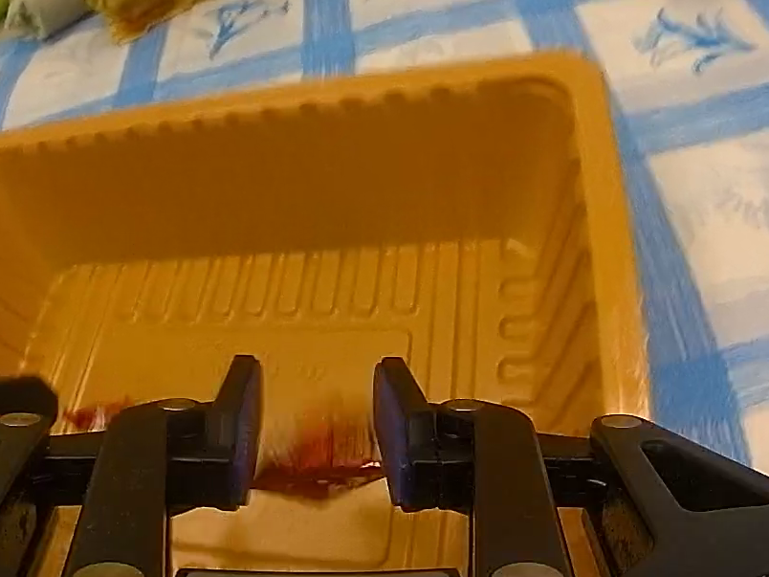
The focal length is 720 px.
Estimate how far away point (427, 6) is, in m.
0.378
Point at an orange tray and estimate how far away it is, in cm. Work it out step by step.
Pixel: (432, 216)
Edges: (225, 94), (270, 446)
Span in pixels = √((270 − 225)² + (446 − 94)²) = 355 px
True span ≈ 12.8 cm
Depth = focal length × true span ÷ span in pixels = 720 × 12.8 ÷ 355 = 26.0 cm
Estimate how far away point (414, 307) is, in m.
0.256
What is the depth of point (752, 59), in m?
0.280
